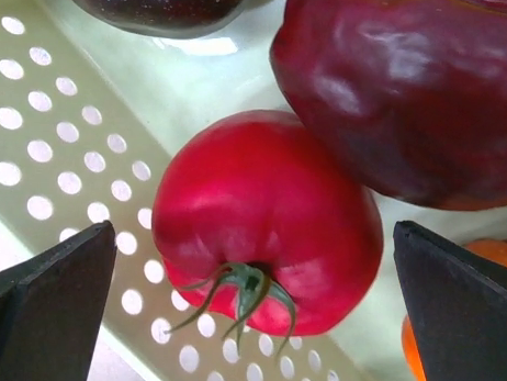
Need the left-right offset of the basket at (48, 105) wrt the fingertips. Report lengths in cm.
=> 7.7 cm left
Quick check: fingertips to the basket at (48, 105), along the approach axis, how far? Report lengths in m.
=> 0.053 m
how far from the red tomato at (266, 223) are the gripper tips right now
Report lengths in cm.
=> 1.4 cm
